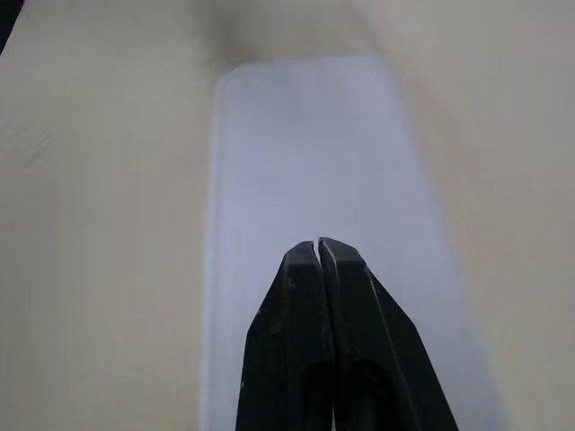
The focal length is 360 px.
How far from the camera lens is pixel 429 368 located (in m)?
0.059

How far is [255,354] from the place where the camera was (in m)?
0.061

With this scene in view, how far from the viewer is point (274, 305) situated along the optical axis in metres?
0.068

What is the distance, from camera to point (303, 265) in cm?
7.5

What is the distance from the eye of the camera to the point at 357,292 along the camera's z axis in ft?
0.223

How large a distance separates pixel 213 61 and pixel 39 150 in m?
0.112

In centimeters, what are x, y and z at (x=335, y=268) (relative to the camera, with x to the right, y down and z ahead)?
(1.1, 1.1, 7.3)

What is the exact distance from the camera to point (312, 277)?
0.072 m

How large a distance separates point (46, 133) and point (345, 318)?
20.5 cm

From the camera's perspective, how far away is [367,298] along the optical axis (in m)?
0.067

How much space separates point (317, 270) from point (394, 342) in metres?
0.021

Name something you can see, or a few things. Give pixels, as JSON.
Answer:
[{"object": "lid", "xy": [315, 180]}]

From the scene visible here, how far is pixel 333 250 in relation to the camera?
0.263ft

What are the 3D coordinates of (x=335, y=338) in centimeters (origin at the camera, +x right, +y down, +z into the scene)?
(0.9, 2.1, 6.2)
